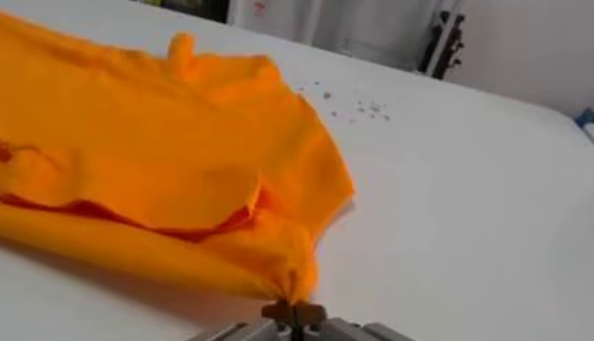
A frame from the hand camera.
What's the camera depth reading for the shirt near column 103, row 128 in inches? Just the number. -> 13.6
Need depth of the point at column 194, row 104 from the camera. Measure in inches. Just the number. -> 15.6
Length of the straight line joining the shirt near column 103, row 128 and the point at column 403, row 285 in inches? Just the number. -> 9.9
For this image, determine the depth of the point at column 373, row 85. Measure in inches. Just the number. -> 22.3
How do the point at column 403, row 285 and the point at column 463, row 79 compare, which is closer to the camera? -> point at column 403, row 285
